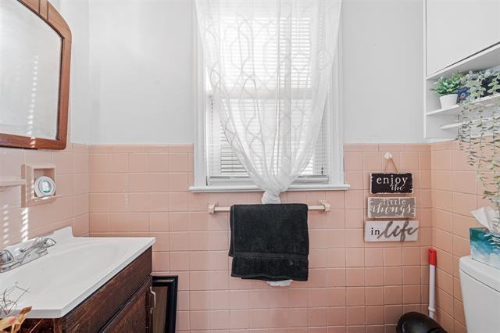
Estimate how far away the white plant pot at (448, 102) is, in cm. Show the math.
Endpoints: (439, 100), (457, 100)
Actual size ≈ 8.2 cm
Size in pixels = 457 - 439 = 18 px
Focal length ≈ 250 px
Depth = focal length * actual size / size in pixels = 250 * 8.2 / 18 = 113.9 cm
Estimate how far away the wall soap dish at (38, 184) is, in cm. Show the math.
Endpoints: (26, 164), (26, 207)
Actual size ≈ 17.3 cm
Size in pixels = 207 - 164 = 43 px
Depth = focal length * actual size / size in pixels = 250 * 17.3 / 43 = 100.6 cm
